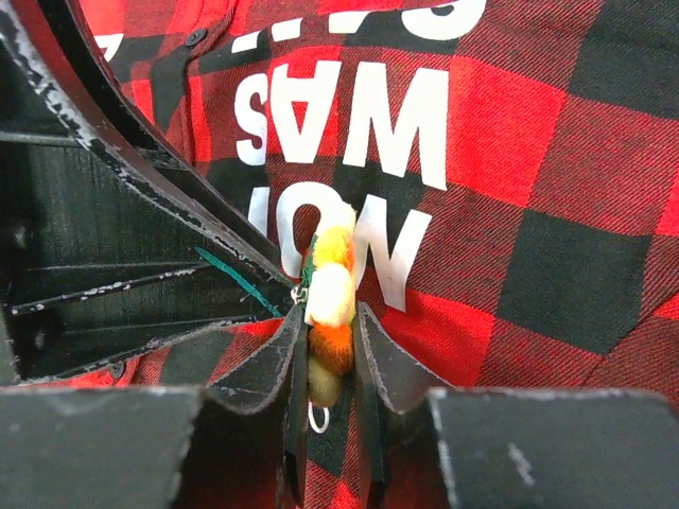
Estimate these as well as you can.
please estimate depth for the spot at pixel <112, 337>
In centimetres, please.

roughly 11.5cm

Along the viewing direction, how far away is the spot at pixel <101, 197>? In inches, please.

roughly 3.8in

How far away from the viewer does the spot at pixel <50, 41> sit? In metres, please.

roughly 0.078m

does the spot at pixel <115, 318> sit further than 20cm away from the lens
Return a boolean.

false

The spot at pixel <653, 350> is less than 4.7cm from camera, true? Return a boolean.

false

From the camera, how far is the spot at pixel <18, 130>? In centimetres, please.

roughly 8.0cm

